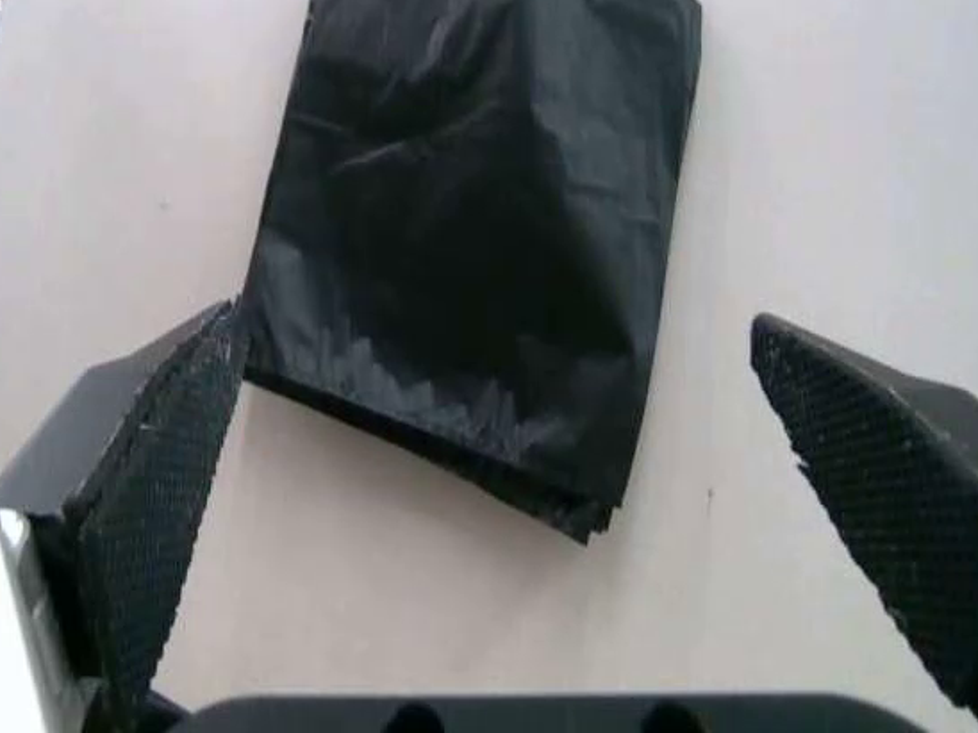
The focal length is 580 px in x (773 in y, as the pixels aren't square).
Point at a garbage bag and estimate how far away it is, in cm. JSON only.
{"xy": [452, 295], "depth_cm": 41.5}
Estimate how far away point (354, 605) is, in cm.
45.2
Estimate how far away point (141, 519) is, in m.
0.078
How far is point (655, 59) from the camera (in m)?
0.401
